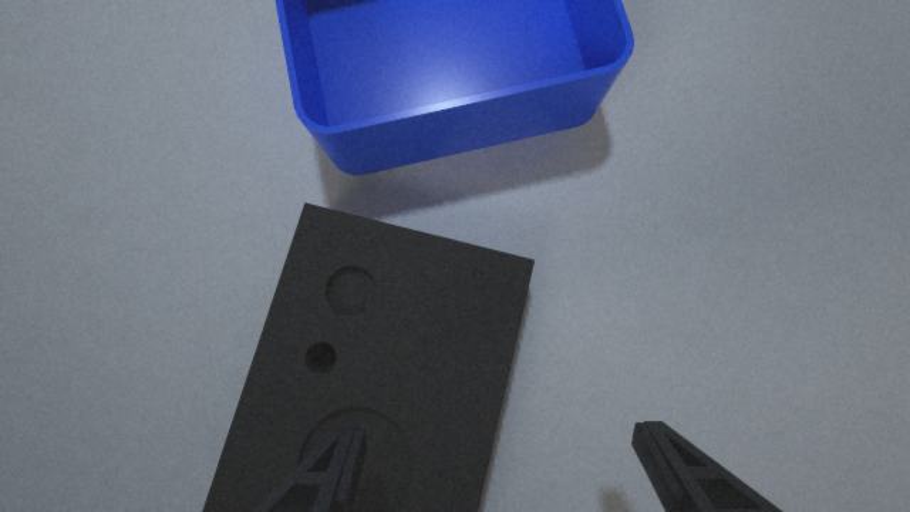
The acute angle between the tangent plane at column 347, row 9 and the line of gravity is 90 degrees.
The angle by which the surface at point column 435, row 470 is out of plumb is 90 degrees.
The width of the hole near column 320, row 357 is 1.1 centimetres.
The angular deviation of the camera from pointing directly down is 10 degrees.
